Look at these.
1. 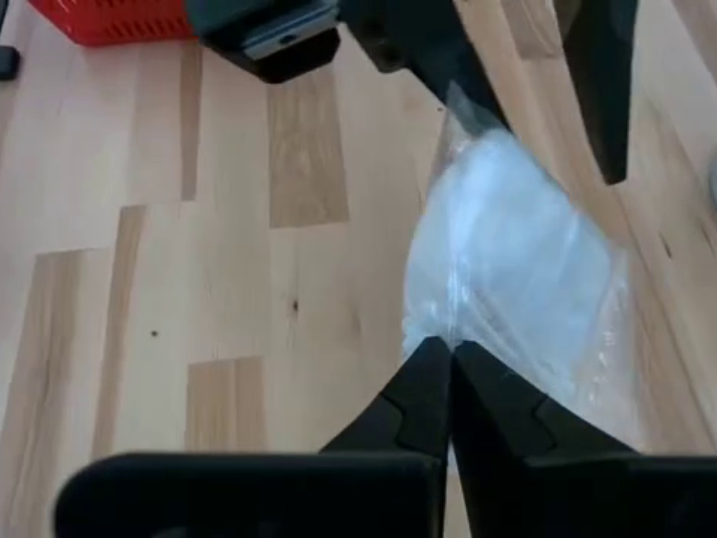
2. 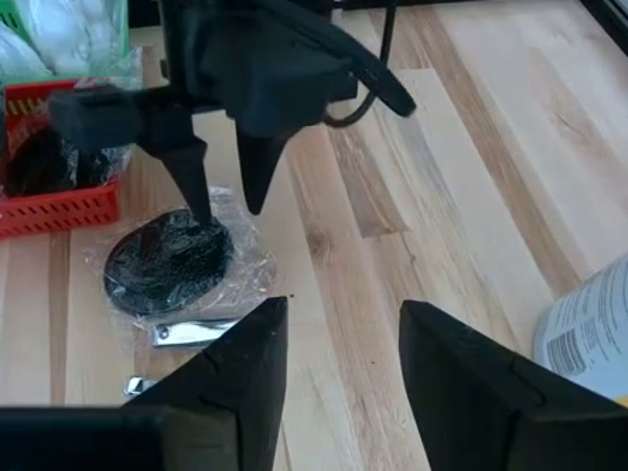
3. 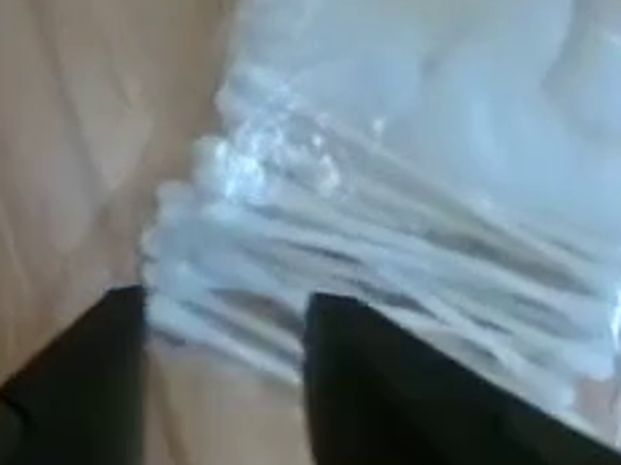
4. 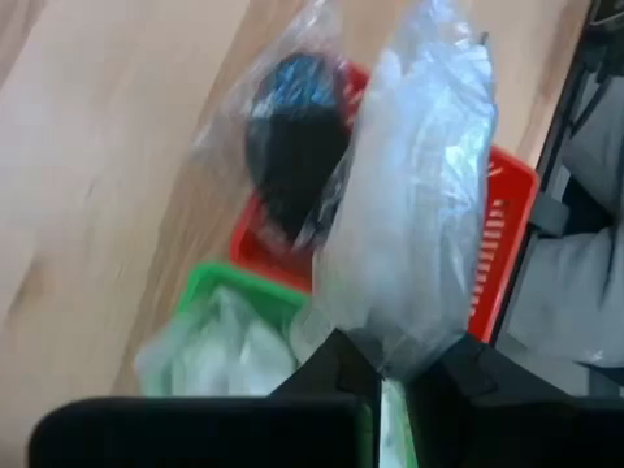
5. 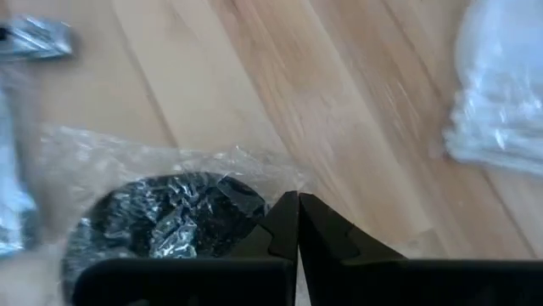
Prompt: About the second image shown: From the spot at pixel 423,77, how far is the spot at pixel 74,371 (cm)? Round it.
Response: 41 centimetres

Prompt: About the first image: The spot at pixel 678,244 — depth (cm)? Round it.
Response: 27 centimetres

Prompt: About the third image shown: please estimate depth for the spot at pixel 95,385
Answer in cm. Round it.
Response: 8 centimetres

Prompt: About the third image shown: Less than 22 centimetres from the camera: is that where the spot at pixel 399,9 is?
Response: Yes

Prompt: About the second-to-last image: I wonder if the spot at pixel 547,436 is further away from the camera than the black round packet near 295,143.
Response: No

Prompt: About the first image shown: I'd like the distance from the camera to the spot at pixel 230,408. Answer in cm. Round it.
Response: 25 centimetres

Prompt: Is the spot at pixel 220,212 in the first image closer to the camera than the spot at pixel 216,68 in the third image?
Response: No

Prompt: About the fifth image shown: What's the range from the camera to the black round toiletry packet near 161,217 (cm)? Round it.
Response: 12 centimetres

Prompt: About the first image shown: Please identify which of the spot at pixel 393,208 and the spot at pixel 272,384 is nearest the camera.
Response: The spot at pixel 272,384

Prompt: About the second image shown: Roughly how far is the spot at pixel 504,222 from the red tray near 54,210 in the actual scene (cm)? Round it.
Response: 35 centimetres

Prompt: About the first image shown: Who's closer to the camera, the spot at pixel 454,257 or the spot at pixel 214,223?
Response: The spot at pixel 454,257

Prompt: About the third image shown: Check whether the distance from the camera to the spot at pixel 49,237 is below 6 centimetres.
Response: No

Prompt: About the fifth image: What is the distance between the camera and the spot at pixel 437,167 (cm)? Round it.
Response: 13 centimetres

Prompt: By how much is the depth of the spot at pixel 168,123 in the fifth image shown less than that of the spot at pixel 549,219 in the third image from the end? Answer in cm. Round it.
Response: 2 centimetres

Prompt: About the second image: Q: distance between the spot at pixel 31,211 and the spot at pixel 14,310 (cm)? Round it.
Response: 7 centimetres

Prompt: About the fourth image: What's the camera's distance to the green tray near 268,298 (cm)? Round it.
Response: 21 centimetres

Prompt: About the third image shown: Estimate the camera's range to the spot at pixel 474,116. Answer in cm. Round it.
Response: 14 centimetres

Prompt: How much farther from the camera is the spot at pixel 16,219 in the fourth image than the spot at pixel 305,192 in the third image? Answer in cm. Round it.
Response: 9 centimetres

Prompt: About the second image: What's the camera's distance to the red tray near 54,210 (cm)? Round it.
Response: 31 centimetres

